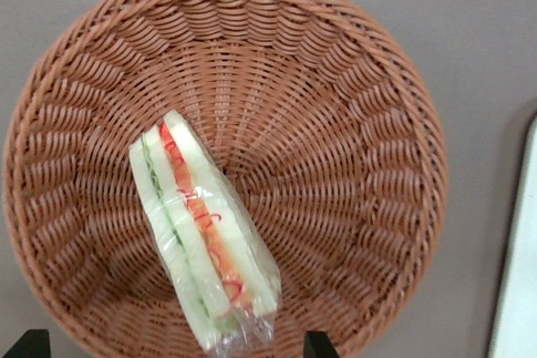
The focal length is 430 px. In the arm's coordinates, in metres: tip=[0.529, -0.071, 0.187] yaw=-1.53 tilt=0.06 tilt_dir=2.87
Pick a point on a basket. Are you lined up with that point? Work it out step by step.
Basket: at (342, 116)
Spot straight below the gripper: (191, 265)
Gap right in the image ~ 0.106 m
Gap up in the image ~ 0.075 m
Image right, in the arm's axes = (cos(yaw), sin(yaw)) = (cos(-1.53), sin(-1.53)) = (0.041, -0.999)
Image up, in the arm's axes = (-sin(yaw), cos(yaw)) = (0.999, 0.041)
Move = gap right * image right + gap up * image up = 0.106 * (0.041, -0.999) + 0.075 * (0.999, 0.041) = (0.079, -0.103) m
Target = tip + move = (0.529, -0.071) + (0.079, -0.103) = (0.608, -0.174) m
Distance to move = sqrt(0.079**2 + (-0.103)**2) = 0.130 m
Lined up (within 0.02 m)? 0.130 >= 0.02, so no
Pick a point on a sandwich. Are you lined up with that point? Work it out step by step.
Sandwich: at (204, 234)
Spot straight below the gripper: (191, 265)
Gap right in the image ~ 0.007 m
Gap up in the image ~ 0.014 m
Image right, in the arm's axes = (cos(yaw), sin(yaw)) = (cos(-1.53), sin(-1.53)) = (0.041, -0.999)
Image up, in the arm's axes = (-sin(yaw), cos(yaw)) = (0.999, 0.041)
Move = gap right * image right + gap up * image up = 0.007 * (0.041, -0.999) + 0.014 * (0.999, 0.041) = (0.014, -0.006) m
Target = tip + move = (0.529, -0.071) + (0.014, -0.006) = (0.543, -0.077) m
Distance to move = sqrt(0.014**2 + (-0.006)**2) = 0.015 m
Lined up (within 0.02 m)? 0.015 < 0.02, so yes
